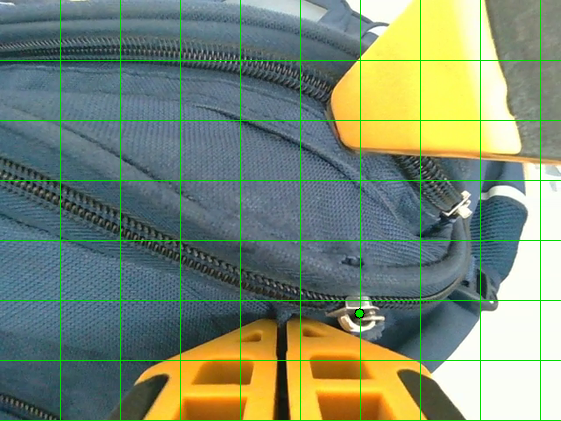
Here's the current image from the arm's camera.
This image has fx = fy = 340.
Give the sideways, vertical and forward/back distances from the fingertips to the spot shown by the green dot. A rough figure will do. 2 cm right, 1 cm up and 0 cm back in the hand's frame.
